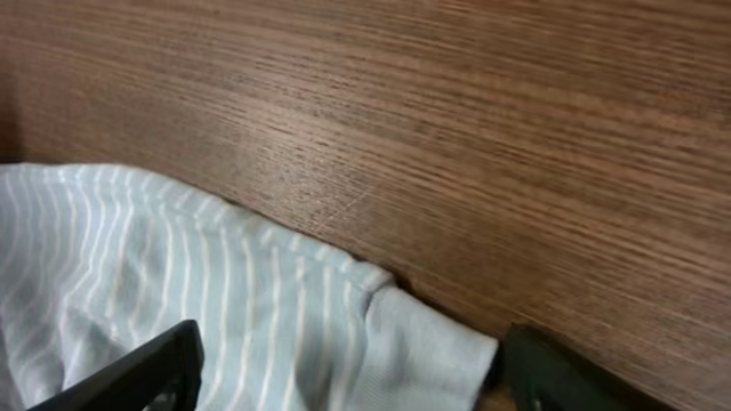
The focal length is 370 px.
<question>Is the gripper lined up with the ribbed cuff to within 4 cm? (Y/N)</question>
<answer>Y</answer>
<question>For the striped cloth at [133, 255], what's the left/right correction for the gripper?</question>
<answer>Left by 9.2 cm</answer>
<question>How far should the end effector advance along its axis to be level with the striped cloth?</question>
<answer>5.3 cm</answer>
